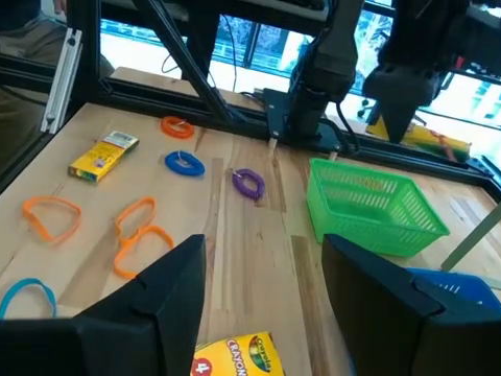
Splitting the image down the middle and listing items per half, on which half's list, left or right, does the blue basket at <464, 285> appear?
right

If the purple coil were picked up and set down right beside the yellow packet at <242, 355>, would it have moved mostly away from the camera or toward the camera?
toward the camera

